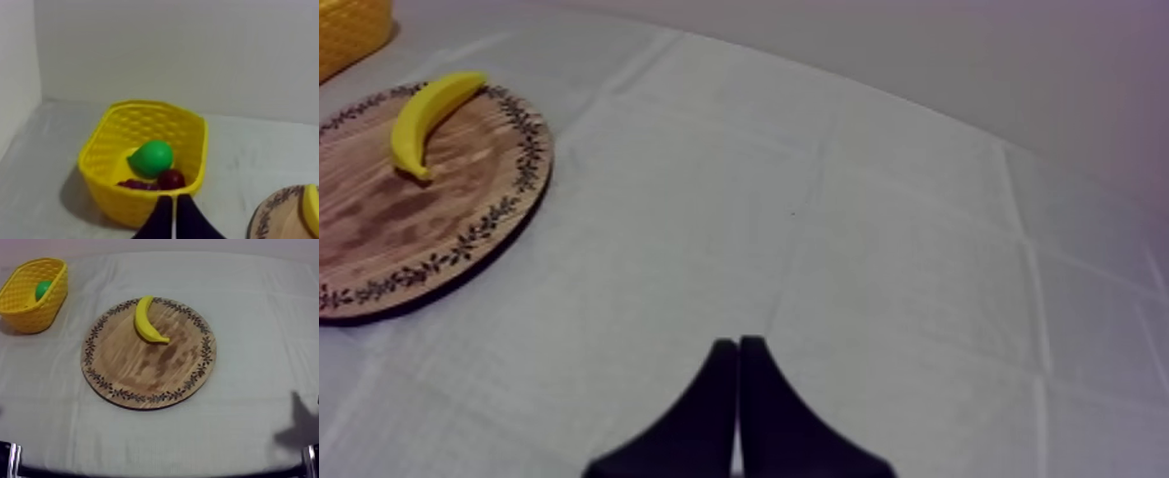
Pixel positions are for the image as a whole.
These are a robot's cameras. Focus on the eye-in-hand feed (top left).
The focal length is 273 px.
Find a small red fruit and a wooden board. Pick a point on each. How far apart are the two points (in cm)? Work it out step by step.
Small red fruit: at (171, 179), depth ≈ 45.6 cm
Wooden board: at (278, 234), depth ≈ 41.5 cm
Offset in the image plane ≈ 20.7 cm
Depth offset = 45.6 − 41.5 = 4.1 cm
Distance = √(offset in the image plane² + depth offset²) = √(20.7² + 4.1²) = 21.1 cm
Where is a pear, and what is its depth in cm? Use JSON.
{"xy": [152, 158], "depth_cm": 49.1}
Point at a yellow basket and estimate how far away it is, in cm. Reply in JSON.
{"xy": [116, 198], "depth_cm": 35.9}
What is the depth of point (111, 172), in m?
0.51
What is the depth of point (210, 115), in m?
0.72
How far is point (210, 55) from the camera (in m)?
0.64
